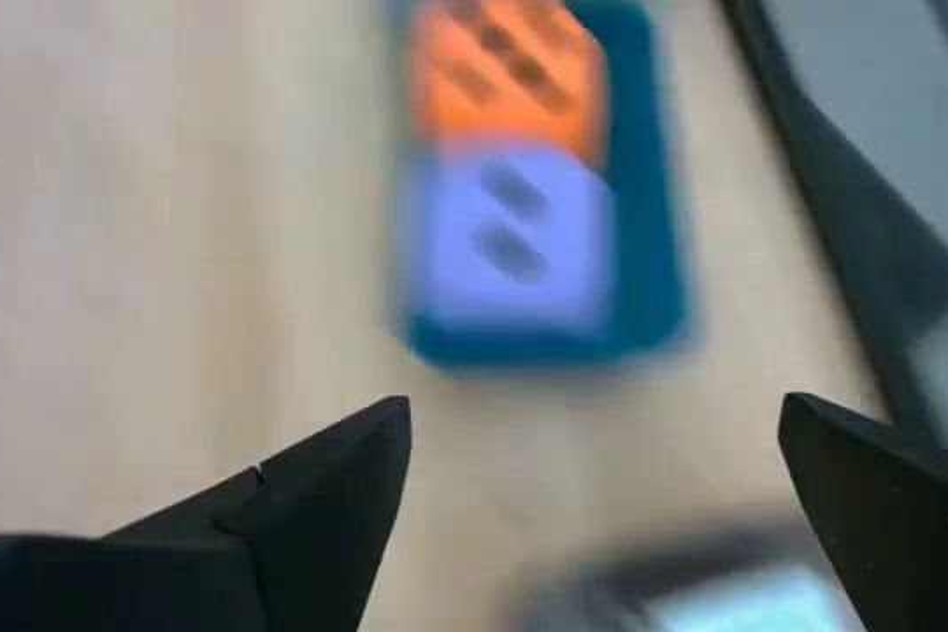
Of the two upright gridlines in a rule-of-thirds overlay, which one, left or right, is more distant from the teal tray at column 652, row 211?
Left.
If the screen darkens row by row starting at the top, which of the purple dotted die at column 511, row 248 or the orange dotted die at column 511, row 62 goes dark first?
The orange dotted die.
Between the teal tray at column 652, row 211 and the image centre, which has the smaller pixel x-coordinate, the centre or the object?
The centre.
